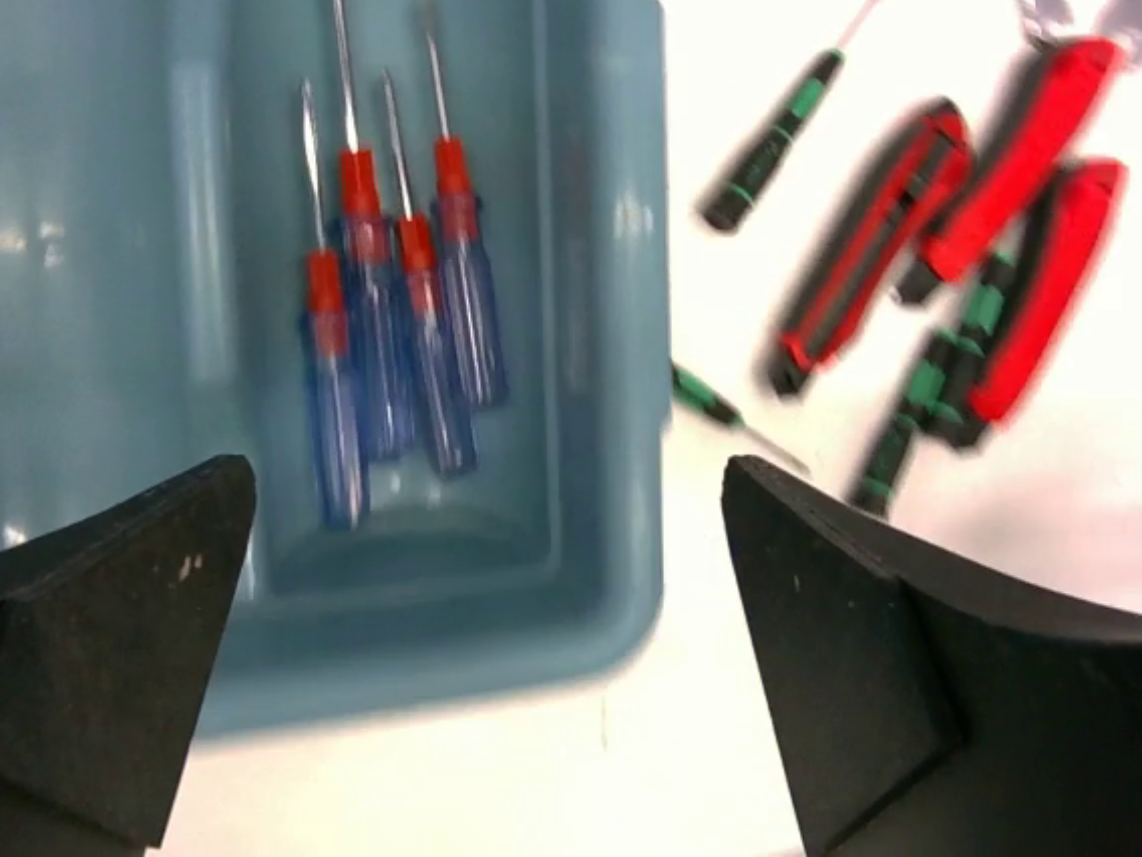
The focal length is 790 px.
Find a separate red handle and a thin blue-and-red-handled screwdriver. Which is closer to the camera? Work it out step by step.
Separate red handle: pixel (1088, 188), depth ~ 37.4 cm
Thin blue-and-red-handled screwdriver: pixel (370, 252), depth ~ 29.1 cm
Compare the depths: 29.1 < 37.4
Answer: thin blue-and-red-handled screwdriver
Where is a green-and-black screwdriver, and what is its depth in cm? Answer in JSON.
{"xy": [692, 393], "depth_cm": 34.4}
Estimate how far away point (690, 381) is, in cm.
34.5
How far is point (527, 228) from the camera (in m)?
0.29
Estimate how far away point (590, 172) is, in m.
0.25
